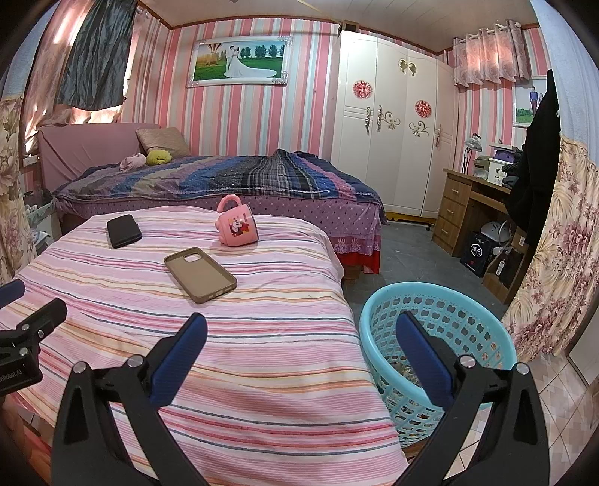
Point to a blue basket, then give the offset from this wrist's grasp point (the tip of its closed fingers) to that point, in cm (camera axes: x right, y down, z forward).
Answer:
[378,318], offset (12.4, 8.0, 21.1)

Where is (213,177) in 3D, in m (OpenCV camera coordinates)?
(-0.435, -0.338, 1.063)

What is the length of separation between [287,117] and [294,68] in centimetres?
70.5

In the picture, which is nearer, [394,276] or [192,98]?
[394,276]

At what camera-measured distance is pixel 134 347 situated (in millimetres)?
187

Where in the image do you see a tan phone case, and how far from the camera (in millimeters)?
[200,275], 343 millimeters

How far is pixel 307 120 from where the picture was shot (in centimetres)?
262.2

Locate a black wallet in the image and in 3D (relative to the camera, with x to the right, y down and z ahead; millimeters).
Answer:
(124, 231), at (-416, -33, 428)

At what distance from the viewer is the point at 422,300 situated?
1.179 feet

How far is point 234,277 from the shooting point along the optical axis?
33.3cm

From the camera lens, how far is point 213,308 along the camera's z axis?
0.921 ft

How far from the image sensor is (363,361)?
0.738 ft

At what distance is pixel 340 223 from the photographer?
1043mm

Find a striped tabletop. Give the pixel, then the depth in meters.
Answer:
[262,366], 0.208 meters

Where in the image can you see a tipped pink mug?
[237, 224]

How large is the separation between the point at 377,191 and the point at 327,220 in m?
1.63

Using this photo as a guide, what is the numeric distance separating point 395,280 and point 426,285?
106.1cm

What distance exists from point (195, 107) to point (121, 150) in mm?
1206

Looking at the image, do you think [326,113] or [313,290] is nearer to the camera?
[313,290]

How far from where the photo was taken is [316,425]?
153 mm

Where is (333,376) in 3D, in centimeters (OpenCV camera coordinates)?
(3.3, 13.1, 20.3)

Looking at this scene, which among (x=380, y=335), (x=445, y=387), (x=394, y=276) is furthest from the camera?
(x=394, y=276)
